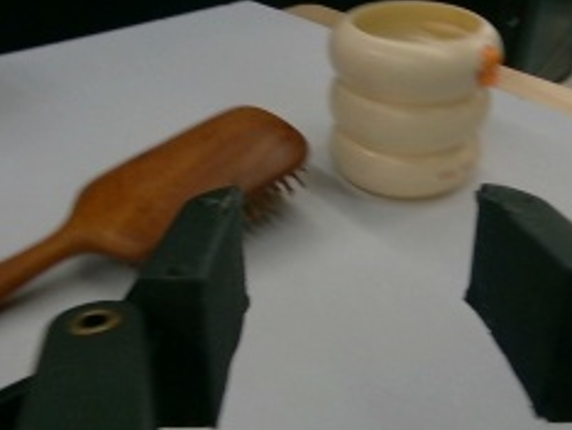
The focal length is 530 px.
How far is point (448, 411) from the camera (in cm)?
22.5
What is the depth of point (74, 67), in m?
0.52
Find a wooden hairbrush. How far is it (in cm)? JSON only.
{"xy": [240, 150], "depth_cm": 29.4}
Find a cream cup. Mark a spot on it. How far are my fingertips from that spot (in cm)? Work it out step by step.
Where the fingertips would meet: at (363, 279), depth ≈ 11.2 cm
Cream cup: at (414, 50), depth ≈ 28.5 cm
Forward = object depth - fingertip depth = 28.5 - 11.2 = 17.3 cm
Right of the fingertips ≈ 4.1 cm
Down from the fingertips ≈ -11.1 cm
Straight-line distance = √(forward² + right² + down²) = √(17.3² + 4.1² + (-11.1)²) = 21.0 cm
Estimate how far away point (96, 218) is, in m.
0.27
